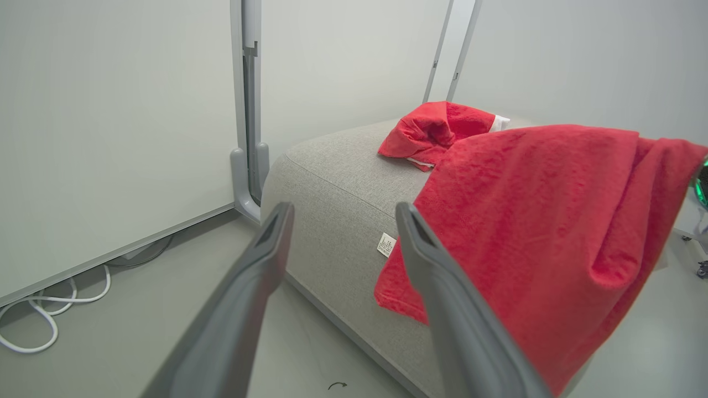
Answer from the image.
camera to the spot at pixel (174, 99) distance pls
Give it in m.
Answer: 0.551 m
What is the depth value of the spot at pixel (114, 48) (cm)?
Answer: 44.1 cm
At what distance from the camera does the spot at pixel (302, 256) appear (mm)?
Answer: 485 mm
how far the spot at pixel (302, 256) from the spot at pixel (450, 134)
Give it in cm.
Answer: 32.9 cm
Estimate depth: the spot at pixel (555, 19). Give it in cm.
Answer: 99.4 cm
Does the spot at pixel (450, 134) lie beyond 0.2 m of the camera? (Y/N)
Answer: Y
